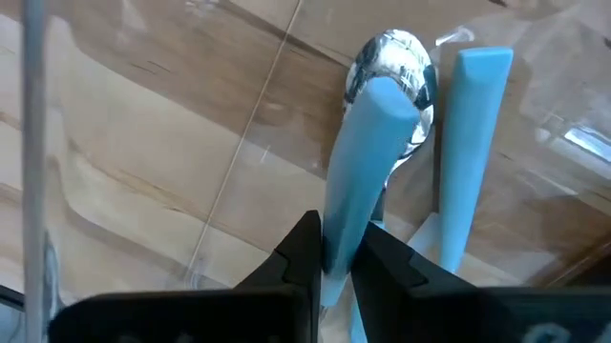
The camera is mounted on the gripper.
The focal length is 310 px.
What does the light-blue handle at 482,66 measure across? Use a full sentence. The width of the light-blue handle at 482,66 is 16 mm.
